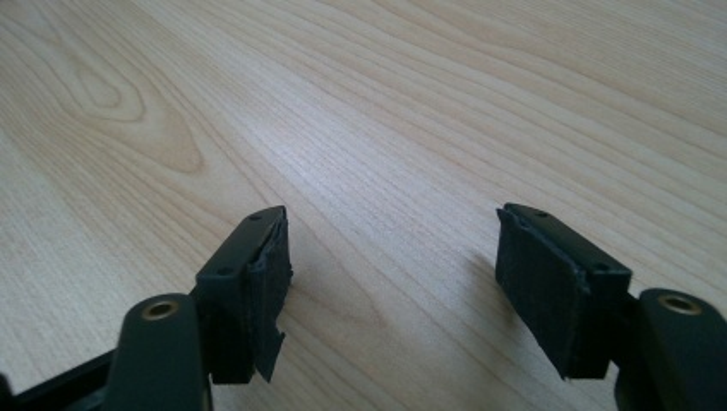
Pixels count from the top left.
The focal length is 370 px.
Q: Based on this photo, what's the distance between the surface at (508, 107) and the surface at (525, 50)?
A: 3.7 cm
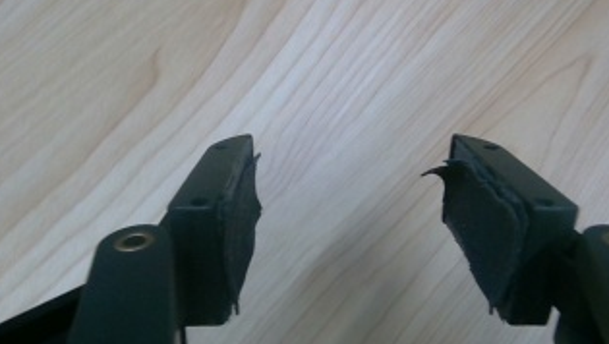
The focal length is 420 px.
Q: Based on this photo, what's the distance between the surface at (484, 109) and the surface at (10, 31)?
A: 20.7 cm
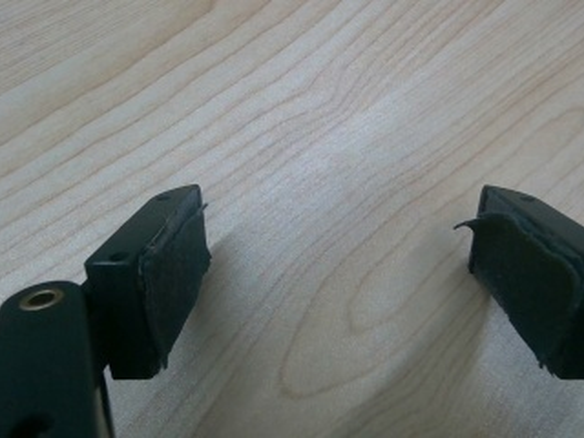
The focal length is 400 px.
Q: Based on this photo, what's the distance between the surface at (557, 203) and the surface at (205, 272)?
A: 10.2 cm
